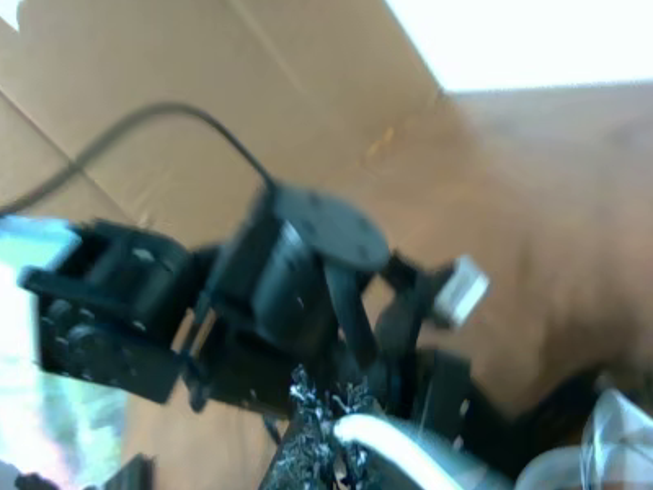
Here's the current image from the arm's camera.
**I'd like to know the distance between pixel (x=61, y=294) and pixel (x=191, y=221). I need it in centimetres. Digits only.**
75.2

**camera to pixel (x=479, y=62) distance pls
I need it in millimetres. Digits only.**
872

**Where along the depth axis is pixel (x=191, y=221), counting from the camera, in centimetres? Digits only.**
97.7

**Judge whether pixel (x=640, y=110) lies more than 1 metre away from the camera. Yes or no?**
No.

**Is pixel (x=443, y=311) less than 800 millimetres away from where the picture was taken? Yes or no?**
Yes.

